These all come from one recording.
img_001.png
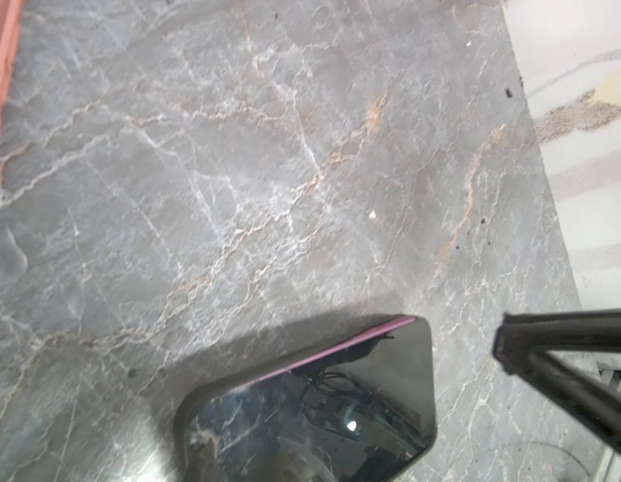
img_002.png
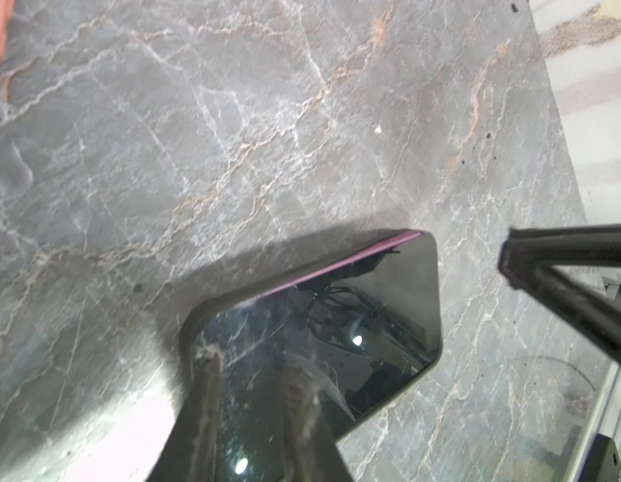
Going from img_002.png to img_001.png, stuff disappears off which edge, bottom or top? bottom
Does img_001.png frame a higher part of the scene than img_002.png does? yes
